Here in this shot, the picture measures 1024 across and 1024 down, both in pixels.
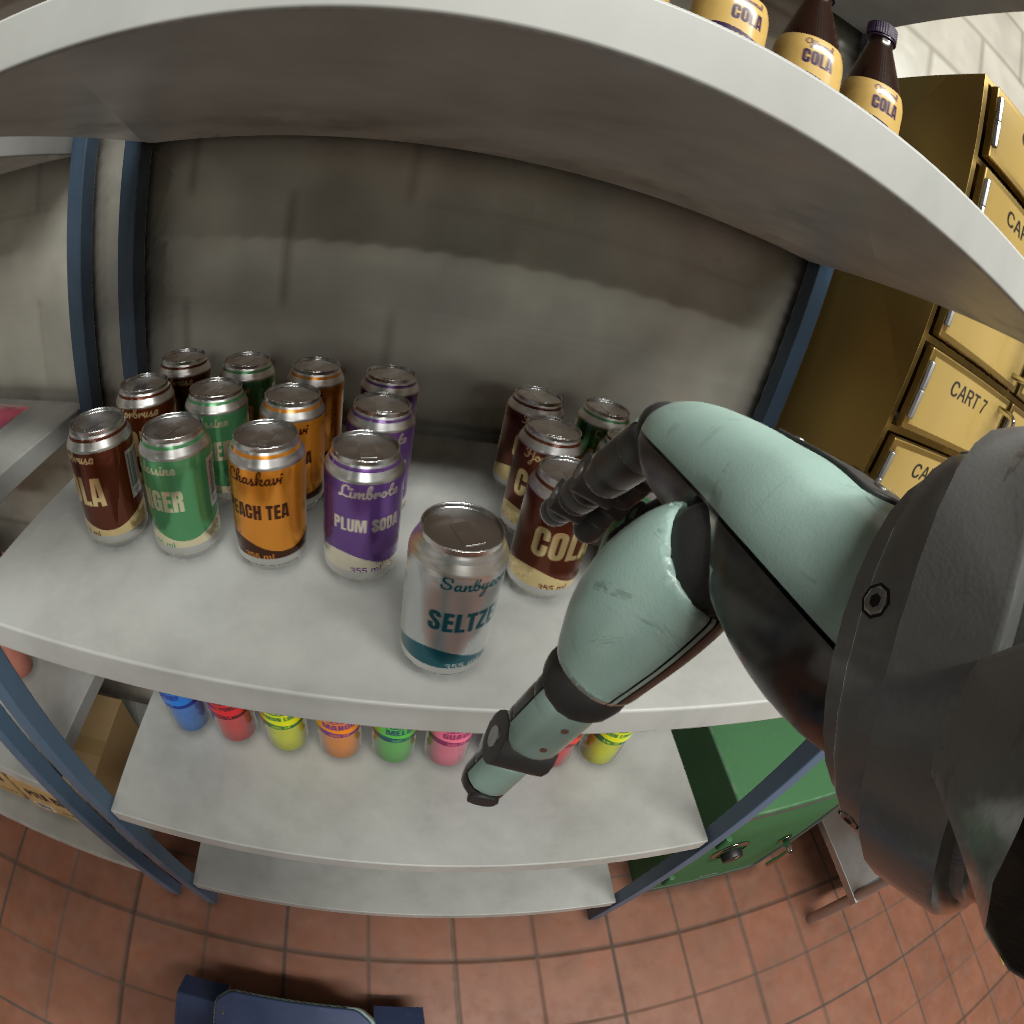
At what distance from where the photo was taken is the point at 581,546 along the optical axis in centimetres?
42.3

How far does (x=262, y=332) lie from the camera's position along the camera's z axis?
59.6 cm

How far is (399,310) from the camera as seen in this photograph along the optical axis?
1.995 ft

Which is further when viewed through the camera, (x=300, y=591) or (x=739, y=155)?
(x=300, y=591)

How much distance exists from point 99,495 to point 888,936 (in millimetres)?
2173

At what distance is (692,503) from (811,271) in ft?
2.38

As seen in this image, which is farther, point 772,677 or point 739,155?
point 739,155

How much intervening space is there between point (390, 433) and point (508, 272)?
30.3 cm

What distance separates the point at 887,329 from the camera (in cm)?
50.0

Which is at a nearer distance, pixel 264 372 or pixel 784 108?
pixel 784 108

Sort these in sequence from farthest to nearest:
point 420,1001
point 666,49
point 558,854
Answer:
1. point 420,1001
2. point 558,854
3. point 666,49

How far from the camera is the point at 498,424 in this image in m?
0.72

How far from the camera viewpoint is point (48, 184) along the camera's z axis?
1.285 ft

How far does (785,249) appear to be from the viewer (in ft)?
1.87

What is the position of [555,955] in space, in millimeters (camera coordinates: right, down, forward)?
(107, 1086, 885)

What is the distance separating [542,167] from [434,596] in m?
0.53

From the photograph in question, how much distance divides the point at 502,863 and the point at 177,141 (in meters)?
1.08

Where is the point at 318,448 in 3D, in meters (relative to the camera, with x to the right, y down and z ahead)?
(-0.187, -0.061, 0.457)

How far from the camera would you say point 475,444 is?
0.69 m

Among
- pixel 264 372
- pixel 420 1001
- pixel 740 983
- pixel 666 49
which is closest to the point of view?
pixel 666 49

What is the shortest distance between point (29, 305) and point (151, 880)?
128.1 cm

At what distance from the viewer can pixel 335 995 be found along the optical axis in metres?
0.70

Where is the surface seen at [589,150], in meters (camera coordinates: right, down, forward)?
(0.066, -0.308, 0.347)
